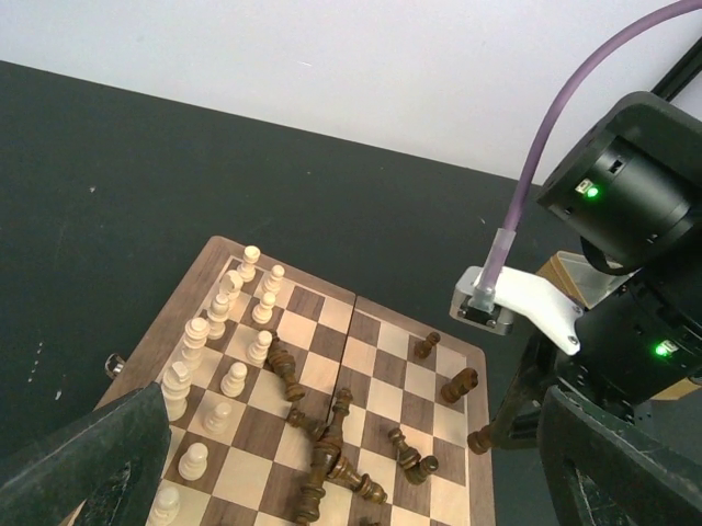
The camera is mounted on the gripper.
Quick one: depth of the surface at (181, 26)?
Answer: Roughly 523 mm from the viewpoint.
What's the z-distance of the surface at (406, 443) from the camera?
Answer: Roughly 326 mm from the viewpoint.
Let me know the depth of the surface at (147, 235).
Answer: Looks like 392 mm.
